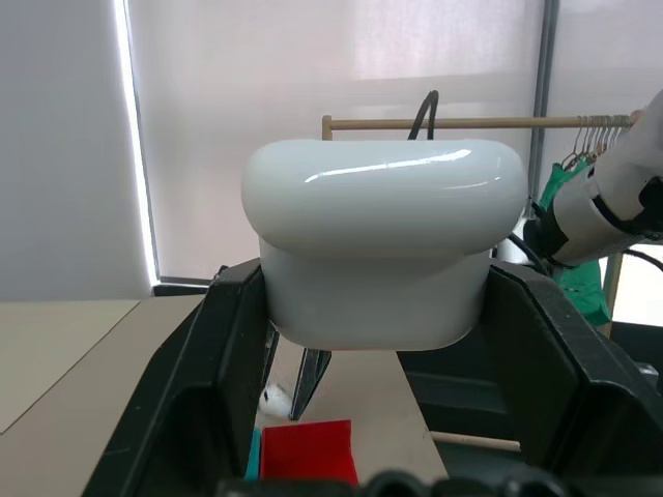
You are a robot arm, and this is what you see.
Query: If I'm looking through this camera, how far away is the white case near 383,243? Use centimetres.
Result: About 7.6 cm.
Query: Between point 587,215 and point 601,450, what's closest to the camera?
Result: Point 601,450.
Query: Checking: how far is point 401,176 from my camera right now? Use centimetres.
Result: About 7.3 cm.
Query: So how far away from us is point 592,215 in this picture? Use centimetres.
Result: About 29.4 cm.
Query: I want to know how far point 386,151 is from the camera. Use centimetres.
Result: About 7.6 cm.
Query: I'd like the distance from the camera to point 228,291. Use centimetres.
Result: About 8.0 cm.
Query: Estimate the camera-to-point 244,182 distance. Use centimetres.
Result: About 7.8 cm.
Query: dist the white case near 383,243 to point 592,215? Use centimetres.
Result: About 28.4 cm.
